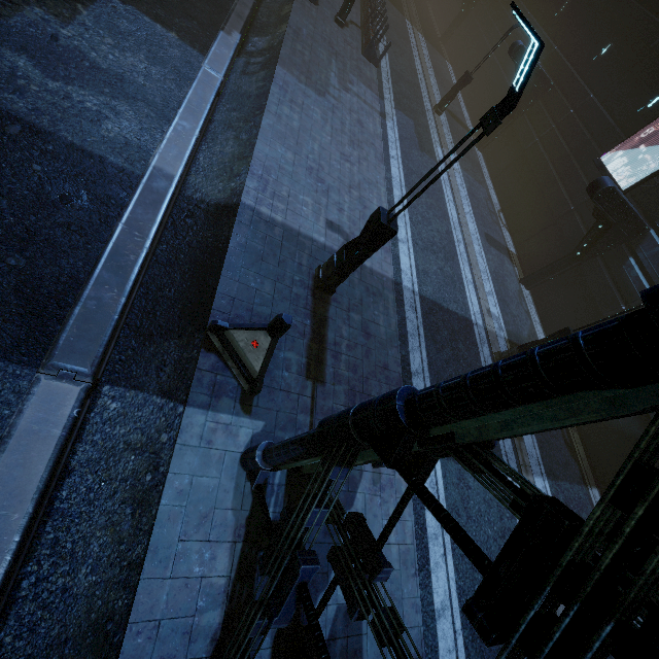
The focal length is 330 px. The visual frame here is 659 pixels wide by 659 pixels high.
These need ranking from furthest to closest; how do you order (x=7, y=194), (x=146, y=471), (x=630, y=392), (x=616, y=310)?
(x=616, y=310), (x=7, y=194), (x=146, y=471), (x=630, y=392)

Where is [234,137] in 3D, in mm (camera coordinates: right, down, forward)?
(-2861, -5769, 9898)

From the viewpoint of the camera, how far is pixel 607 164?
15.5m

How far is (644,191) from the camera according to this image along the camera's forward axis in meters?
13.8

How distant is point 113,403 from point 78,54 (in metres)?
9.15

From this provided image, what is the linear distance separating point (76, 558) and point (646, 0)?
2983 centimetres

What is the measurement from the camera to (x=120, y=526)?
4711 millimetres

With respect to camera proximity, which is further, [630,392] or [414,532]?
[414,532]

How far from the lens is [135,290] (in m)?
6.54

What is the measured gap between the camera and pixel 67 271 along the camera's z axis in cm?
618

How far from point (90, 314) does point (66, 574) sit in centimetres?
370

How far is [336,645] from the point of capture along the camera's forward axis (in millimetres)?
5133

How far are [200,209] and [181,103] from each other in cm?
311

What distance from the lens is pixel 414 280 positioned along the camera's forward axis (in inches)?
431

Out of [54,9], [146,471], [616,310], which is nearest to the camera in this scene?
[146,471]

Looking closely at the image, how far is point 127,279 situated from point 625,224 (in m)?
17.2

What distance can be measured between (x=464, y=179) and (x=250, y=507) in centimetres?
1945

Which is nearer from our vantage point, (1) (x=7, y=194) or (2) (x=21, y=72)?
(1) (x=7, y=194)

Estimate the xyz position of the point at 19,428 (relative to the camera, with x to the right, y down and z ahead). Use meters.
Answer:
(-4.14, 1.33, 4.39)

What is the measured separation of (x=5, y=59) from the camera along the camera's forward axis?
7.23 metres

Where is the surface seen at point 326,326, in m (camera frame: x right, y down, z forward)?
(-0.06, -0.06, 7.83)

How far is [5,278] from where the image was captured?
560 cm
